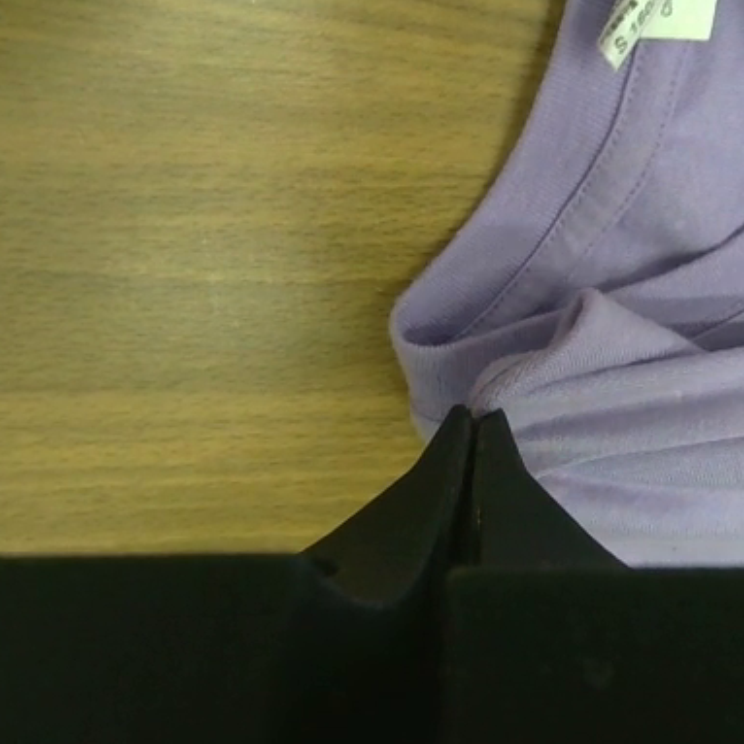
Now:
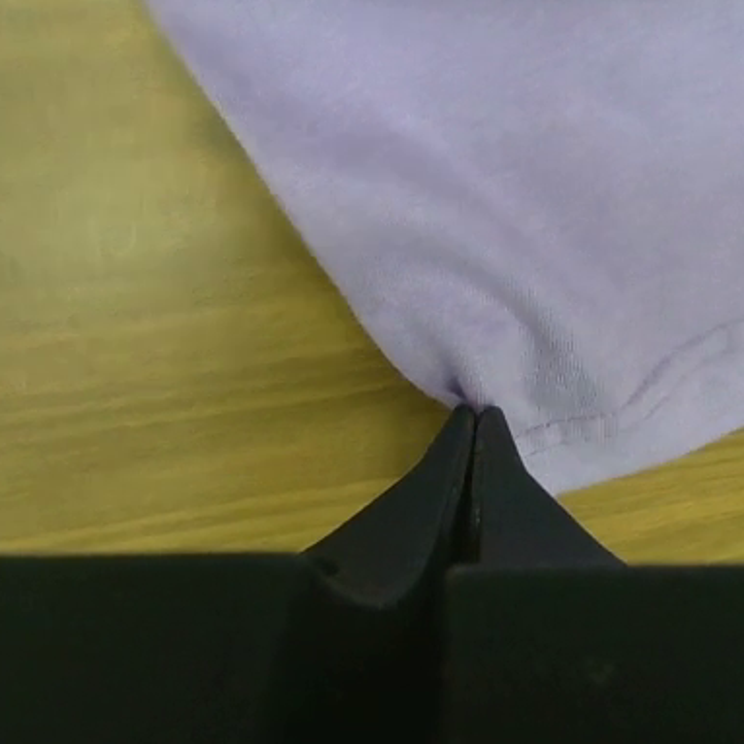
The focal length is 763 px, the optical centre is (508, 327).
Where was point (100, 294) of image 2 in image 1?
hidden
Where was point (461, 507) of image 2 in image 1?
on the gripper
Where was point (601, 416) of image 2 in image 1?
out of view
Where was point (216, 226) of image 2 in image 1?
hidden
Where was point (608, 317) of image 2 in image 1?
out of view
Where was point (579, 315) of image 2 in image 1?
out of view
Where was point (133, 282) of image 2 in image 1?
hidden
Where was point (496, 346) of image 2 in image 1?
hidden
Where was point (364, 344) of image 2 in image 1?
hidden
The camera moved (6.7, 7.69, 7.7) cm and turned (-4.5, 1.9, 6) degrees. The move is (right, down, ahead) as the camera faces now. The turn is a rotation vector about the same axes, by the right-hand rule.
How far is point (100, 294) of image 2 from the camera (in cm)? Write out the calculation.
Match in image 1: hidden, so can't triangulate
Depth ≈ 13.8 cm
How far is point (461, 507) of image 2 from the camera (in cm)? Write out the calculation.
Match in image 1: it moves with the camera, so can't triangulate
Depth ≈ 9.6 cm
